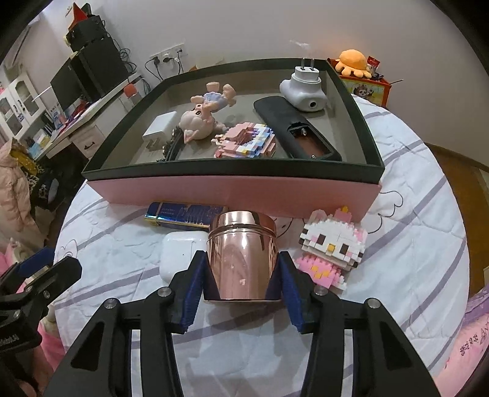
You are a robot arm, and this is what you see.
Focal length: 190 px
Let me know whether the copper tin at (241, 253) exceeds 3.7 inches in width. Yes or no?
No
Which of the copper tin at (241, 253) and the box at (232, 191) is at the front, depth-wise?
copper tin
